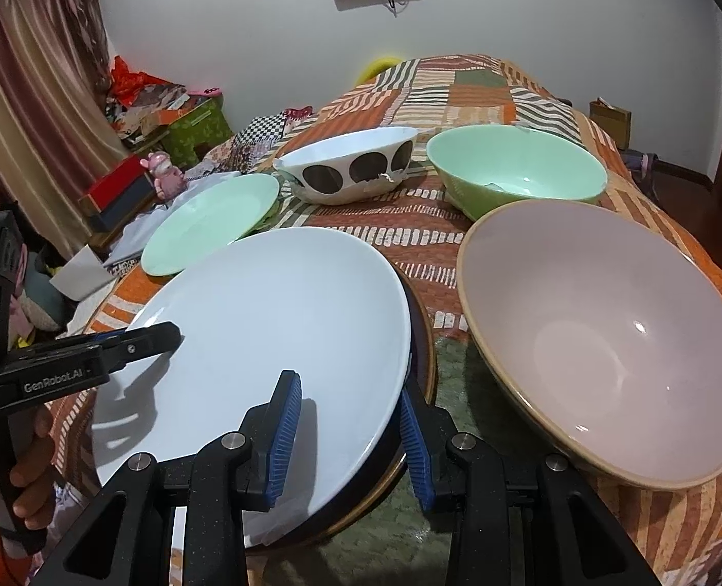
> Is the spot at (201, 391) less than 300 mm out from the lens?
Yes.
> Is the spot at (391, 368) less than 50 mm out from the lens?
No.
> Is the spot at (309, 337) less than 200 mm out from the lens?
Yes.
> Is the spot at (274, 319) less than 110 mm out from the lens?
No.
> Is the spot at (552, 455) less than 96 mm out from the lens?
Yes.
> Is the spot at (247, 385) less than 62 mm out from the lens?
No.
